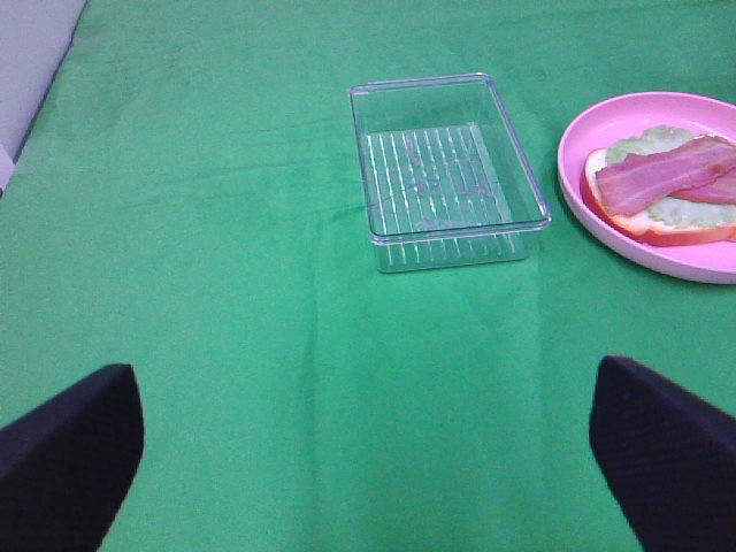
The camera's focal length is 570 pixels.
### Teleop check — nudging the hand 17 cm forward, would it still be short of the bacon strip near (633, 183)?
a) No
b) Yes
b) Yes

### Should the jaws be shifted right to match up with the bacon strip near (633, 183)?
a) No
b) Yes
b) Yes

